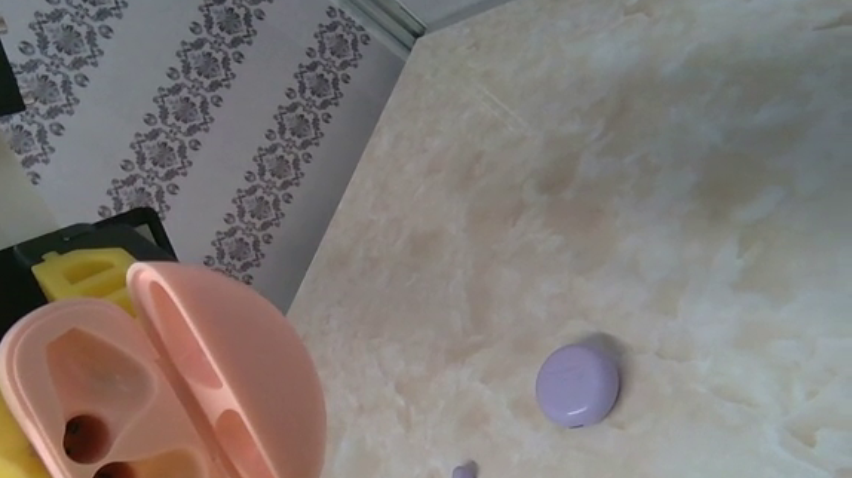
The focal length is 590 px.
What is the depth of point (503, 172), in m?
0.49
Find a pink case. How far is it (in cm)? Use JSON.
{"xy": [147, 416], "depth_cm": 9.2}
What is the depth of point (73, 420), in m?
0.09
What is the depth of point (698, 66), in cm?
36.7
